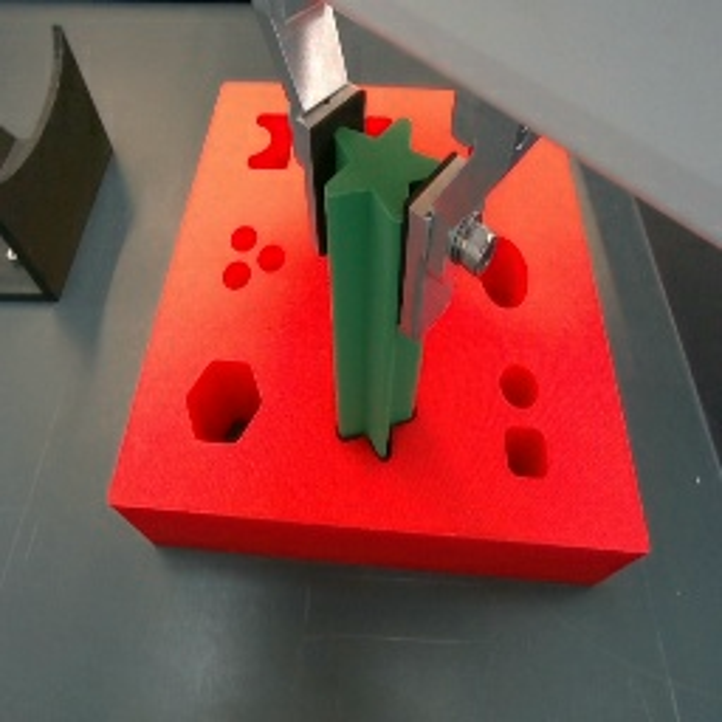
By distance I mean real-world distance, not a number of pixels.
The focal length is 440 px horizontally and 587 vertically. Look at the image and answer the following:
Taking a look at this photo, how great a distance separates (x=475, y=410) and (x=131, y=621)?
0.595 feet

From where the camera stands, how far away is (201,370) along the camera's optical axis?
0.211m

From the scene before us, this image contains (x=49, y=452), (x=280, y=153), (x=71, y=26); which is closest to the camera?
(x=49, y=452)

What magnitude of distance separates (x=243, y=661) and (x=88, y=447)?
12.8 centimetres

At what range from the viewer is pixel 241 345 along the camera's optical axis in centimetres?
21.7

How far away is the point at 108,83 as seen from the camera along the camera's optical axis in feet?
1.268

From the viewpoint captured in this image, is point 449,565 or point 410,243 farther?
point 449,565

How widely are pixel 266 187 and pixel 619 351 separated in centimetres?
23.1

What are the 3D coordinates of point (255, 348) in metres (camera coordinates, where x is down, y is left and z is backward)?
(-0.005, 0.048, -0.217)

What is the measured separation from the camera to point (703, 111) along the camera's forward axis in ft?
0.185

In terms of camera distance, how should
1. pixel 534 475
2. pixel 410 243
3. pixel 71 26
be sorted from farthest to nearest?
pixel 71 26 → pixel 534 475 → pixel 410 243

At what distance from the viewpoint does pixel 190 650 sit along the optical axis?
20.6cm

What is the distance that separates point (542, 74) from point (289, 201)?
0.203 meters

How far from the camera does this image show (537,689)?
200mm

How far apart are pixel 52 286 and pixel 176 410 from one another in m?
0.147

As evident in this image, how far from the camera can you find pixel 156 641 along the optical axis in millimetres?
208

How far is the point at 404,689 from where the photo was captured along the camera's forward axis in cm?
20.0

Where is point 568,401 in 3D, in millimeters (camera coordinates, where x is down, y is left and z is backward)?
(14, -101, -205)

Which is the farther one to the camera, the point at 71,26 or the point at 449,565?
the point at 71,26

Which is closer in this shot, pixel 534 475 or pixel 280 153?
pixel 534 475

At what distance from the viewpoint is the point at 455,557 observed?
0.199 meters

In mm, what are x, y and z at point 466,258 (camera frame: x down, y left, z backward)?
(-20, -29, -112)

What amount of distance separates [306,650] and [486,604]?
0.089 meters
